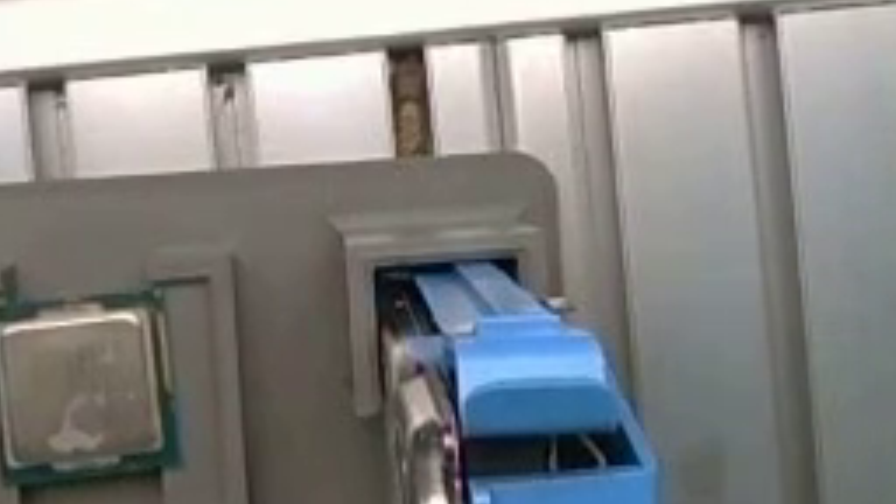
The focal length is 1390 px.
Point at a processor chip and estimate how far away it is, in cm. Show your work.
Position in the image: (82, 362)
Endpoints: (72, 301), (87, 475)
Span in pixels = sqrt((87 - 72)^2 + (475 - 301)^2) = 175 px
True span: about 3.7 cm
Depth = focal length * true span / span in pixels = 1390 * 3.7 / 175 = 29.4 cm
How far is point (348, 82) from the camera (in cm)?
30.9
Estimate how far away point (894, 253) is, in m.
0.316
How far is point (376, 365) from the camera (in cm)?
26.6
